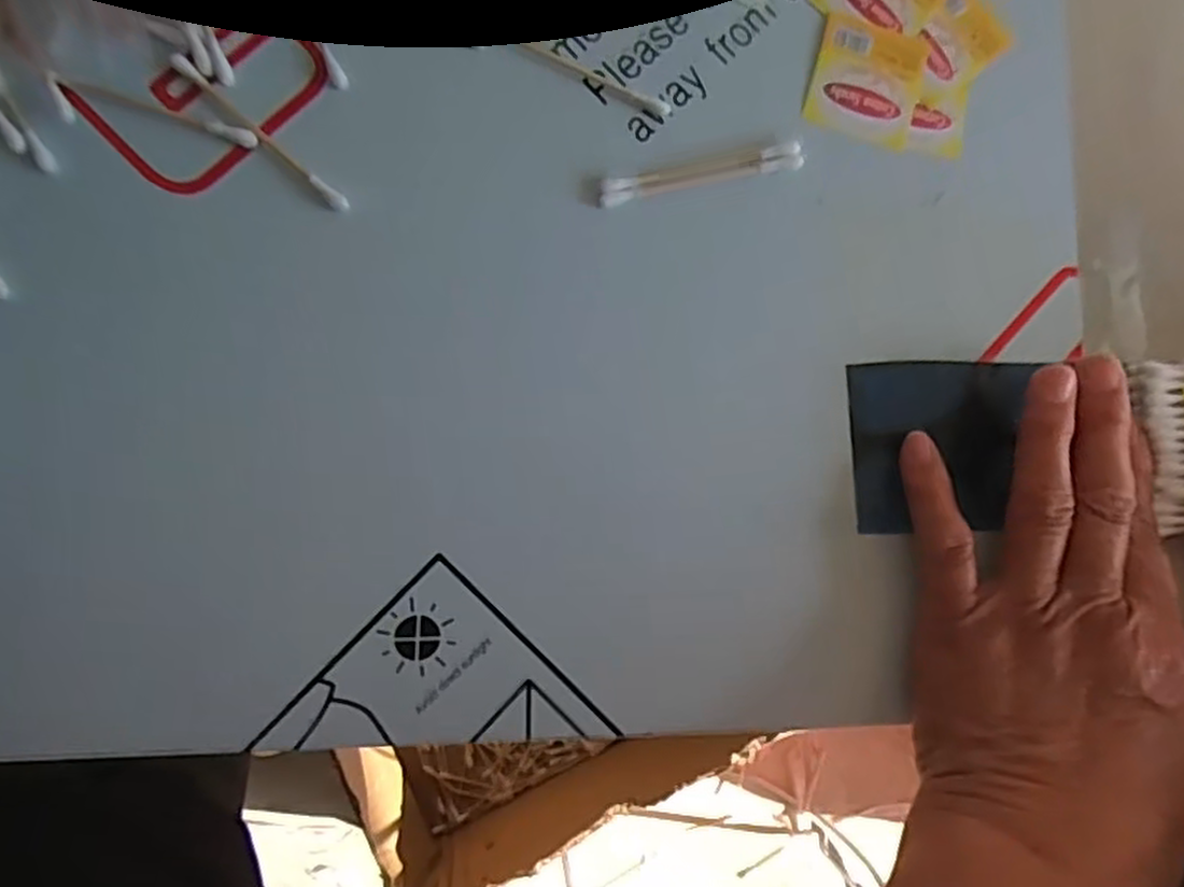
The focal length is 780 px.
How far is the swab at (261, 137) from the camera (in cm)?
25.5
